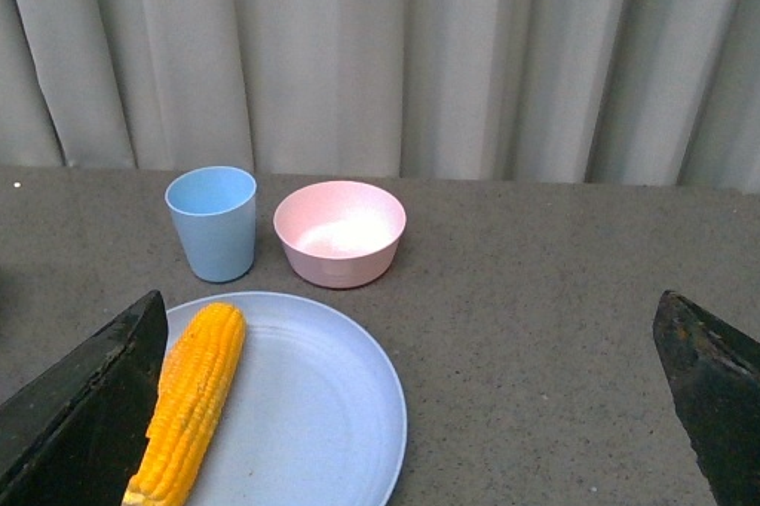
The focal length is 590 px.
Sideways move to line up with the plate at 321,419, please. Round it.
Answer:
Left by 3cm
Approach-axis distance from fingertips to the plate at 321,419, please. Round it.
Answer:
19cm
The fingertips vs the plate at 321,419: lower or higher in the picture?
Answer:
Higher
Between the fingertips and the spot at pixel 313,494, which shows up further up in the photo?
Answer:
The fingertips
